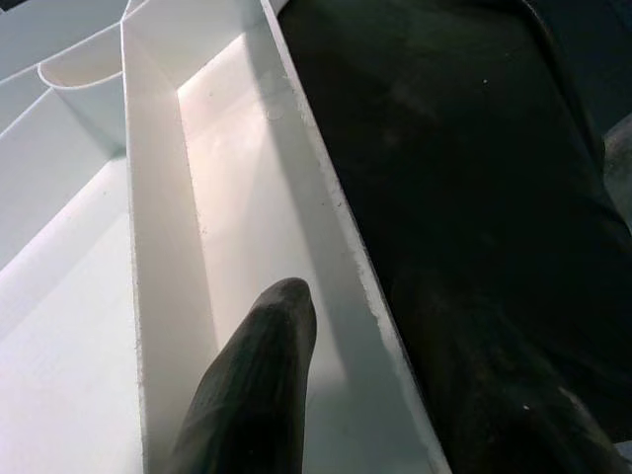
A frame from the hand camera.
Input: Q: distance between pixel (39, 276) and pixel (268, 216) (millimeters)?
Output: approx. 110 millimeters
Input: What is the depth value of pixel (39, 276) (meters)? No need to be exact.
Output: approx. 0.18 meters
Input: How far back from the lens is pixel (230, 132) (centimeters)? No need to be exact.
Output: approx. 18 centimeters
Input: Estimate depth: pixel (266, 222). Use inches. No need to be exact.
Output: approx. 6 inches
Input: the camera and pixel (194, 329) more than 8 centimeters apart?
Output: yes
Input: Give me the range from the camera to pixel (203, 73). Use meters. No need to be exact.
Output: approx. 0.20 meters
